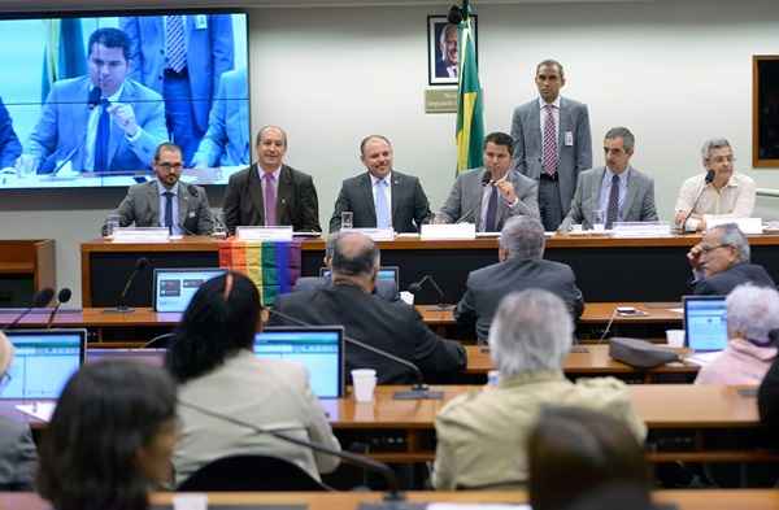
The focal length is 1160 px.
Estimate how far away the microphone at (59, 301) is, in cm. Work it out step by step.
Edges: (65, 287), (50, 327)
True size across the line of sight ≈ 19.0 cm
Size in the image = √((65 - 50)² + (327 - 287)²) = 43 px
Distance = focal length × true size / size in the image = 1160 × 19.0 / 43 = 512.6 cm
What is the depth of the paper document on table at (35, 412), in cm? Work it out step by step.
Edges: (15, 407), (54, 408)
True size across the line of sight ≈ 13.1 cm
Size in the image = √((54 - 15)² + (408 - 407)²) = 39 px
Distance = focal length × true size / size in the image = 1160 × 13.1 / 39 = 389.6 cm
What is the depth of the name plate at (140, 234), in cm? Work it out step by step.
Edges: (110, 236), (170, 236)
True size across the line of sight ≈ 38.1 cm
Size in the image = 170 - 110 = 60 px
Distance = focal length × true size / size in the image = 1160 × 38.1 / 60 = 736.6 cm
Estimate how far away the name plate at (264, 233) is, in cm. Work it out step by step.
Edges: (235, 233), (294, 233)
True size across the line of sight ≈ 36.5 cm
Size in the image = 294 - 235 = 59 px
Distance = focal length × true size / size in the image = 1160 × 36.5 / 59 = 717.6 cm
